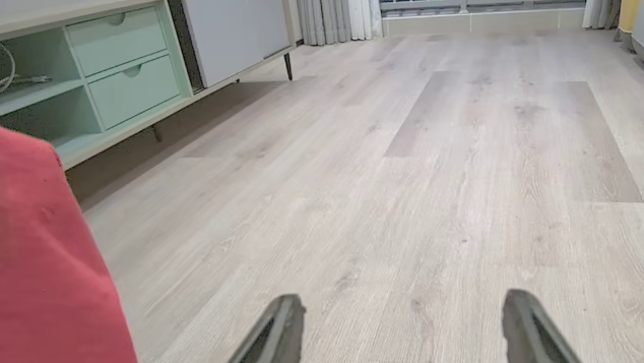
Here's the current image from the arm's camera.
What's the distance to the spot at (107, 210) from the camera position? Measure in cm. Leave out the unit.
162.8
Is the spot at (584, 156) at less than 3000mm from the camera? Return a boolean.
True
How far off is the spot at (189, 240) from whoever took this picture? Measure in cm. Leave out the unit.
136.1
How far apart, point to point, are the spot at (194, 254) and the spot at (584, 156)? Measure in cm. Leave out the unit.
116.0
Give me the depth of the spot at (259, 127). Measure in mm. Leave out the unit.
2203
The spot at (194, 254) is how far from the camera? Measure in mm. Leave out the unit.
1293
